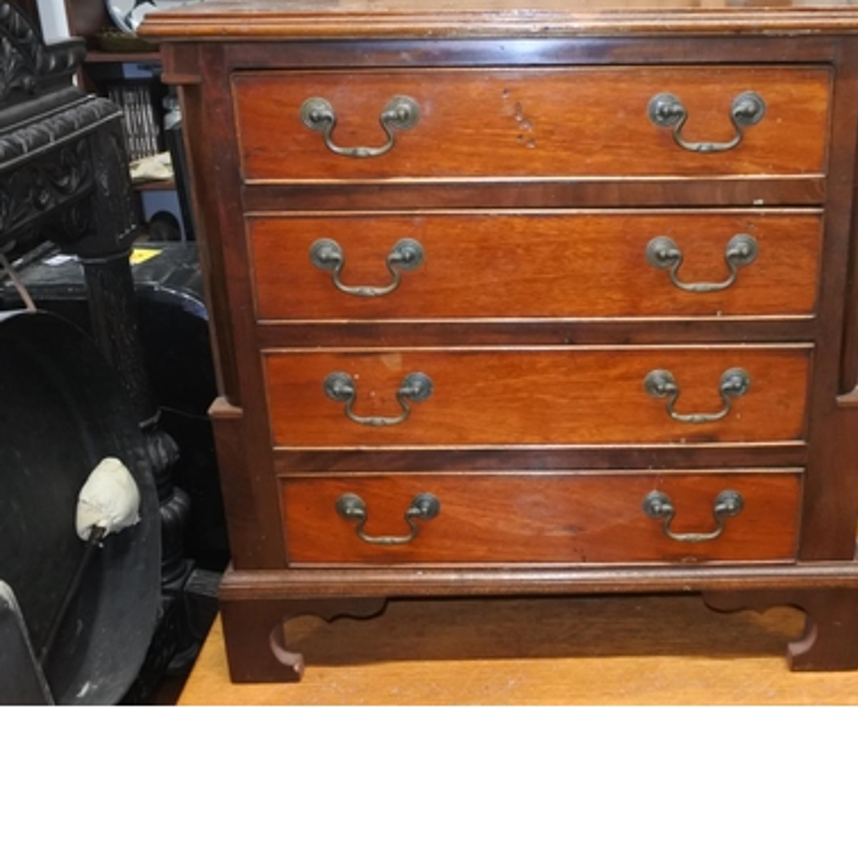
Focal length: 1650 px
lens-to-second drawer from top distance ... 1.34 m
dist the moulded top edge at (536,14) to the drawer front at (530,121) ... 0.08 m
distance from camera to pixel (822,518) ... 1.42 m
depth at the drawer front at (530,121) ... 1.30 m
